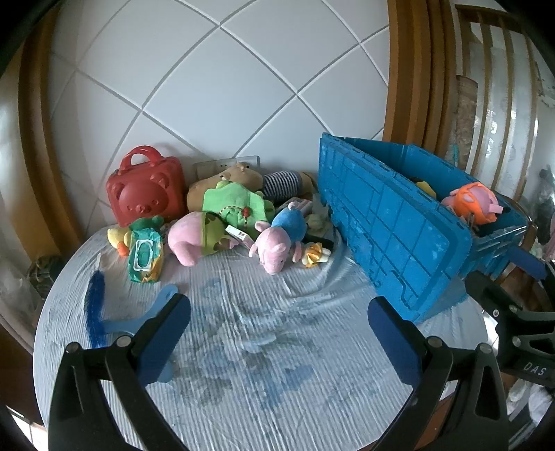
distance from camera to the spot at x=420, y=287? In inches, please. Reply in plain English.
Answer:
Close to 11 inches.
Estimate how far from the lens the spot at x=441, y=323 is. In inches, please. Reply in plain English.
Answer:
15 inches, roughly.
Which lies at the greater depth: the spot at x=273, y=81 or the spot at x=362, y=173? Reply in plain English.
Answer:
I'd go with the spot at x=273, y=81.
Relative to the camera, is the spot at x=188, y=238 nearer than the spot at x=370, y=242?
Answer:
No.
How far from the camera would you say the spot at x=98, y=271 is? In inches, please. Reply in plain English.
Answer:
Looks like 19 inches.
